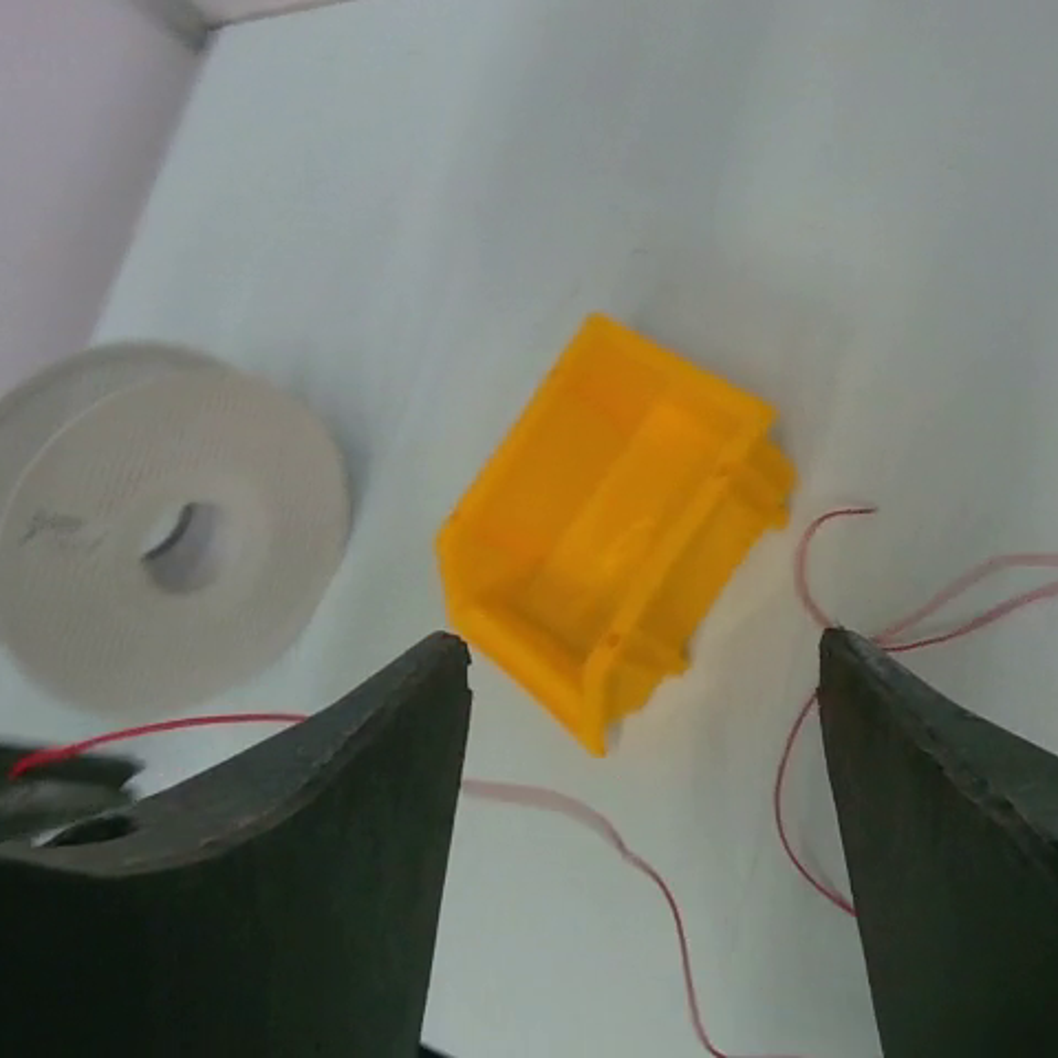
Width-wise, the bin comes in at 0.129 m.
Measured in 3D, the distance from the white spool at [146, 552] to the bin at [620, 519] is 0.258 m.
